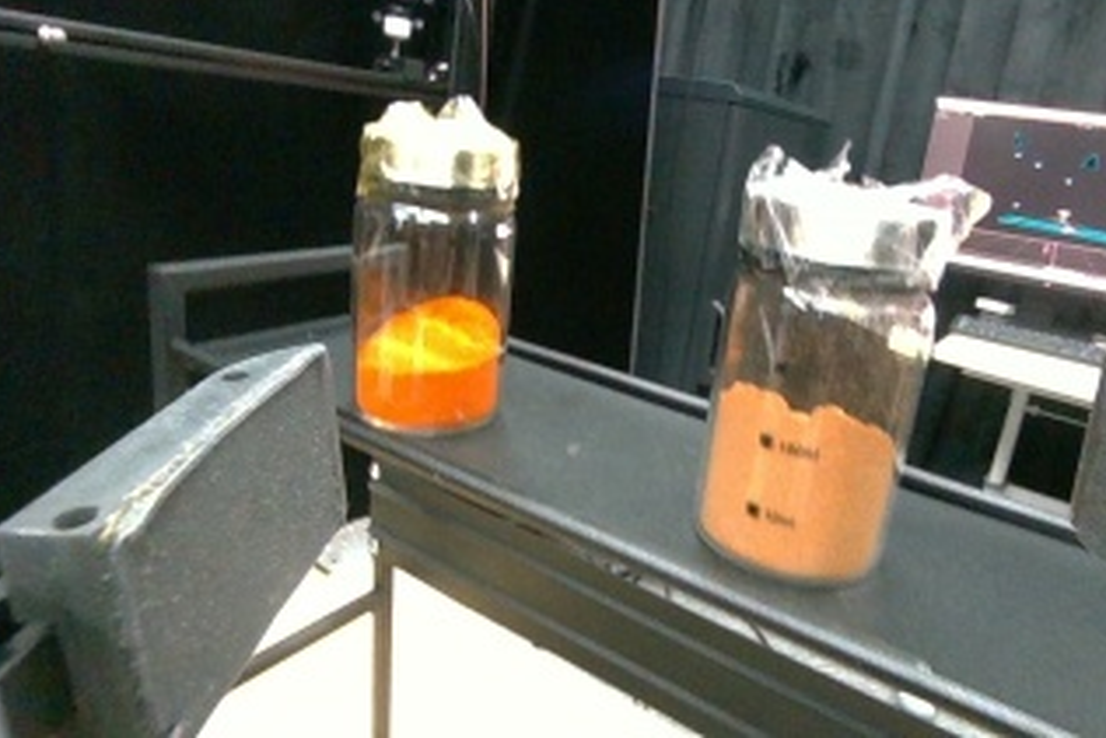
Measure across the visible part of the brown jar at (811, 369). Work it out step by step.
Real size ≈ 11.2 cm
Endpoints: (749, 568), (869, 184)
Size in pixels = √((869 - 749)² + (568 - 184)²) = 402 px
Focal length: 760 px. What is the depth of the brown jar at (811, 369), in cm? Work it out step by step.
Distance from the camera = focal length · real size / size in pixels = 760 · 11.2 / 402 = 21.2 cm
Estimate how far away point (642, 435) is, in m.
0.308
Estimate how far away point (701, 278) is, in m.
1.797
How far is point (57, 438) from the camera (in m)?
1.132
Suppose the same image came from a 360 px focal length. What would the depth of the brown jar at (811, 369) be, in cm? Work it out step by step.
Distance from the camera = focal length · real size / size in pixels = 360 · 11.2 / 402 = 10.0 cm
